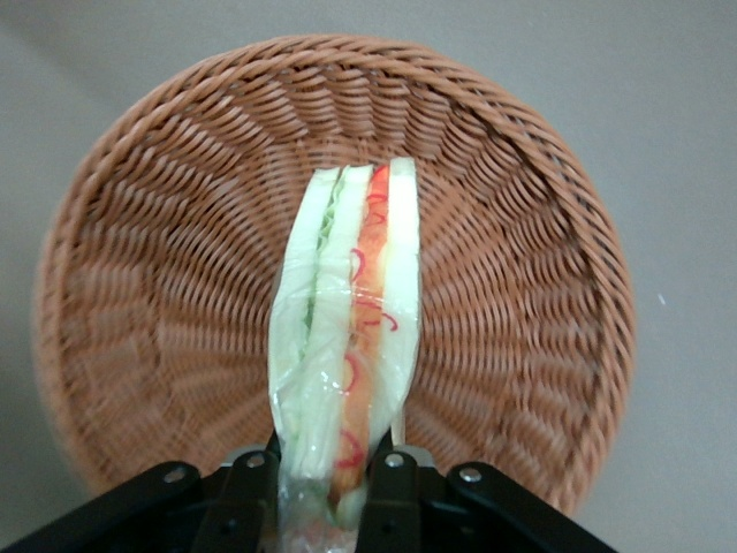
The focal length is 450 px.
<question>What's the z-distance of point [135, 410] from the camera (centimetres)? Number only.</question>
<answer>25.3</answer>
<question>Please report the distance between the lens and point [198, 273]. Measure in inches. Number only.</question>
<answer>10.1</answer>
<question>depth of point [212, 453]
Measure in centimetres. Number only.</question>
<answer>27.0</answer>
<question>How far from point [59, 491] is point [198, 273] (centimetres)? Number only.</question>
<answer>17.9</answer>
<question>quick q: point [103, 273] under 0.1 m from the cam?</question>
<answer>no</answer>
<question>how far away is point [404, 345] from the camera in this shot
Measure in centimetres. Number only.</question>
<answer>14.6</answer>
